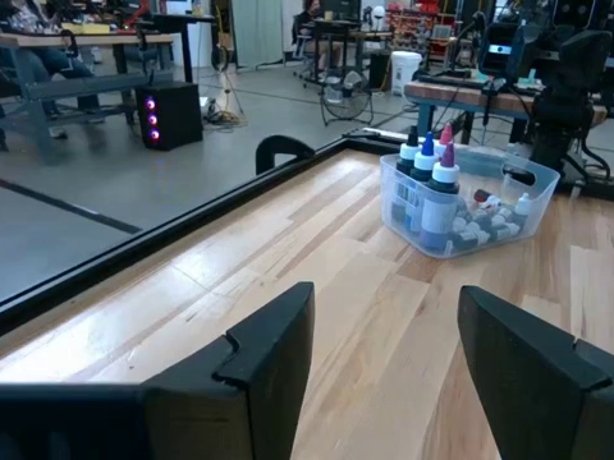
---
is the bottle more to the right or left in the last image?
right
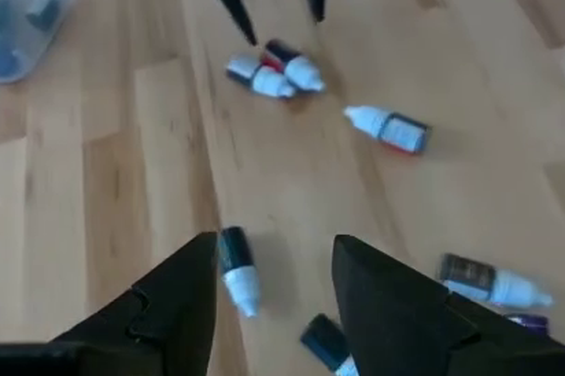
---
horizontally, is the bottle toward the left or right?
right
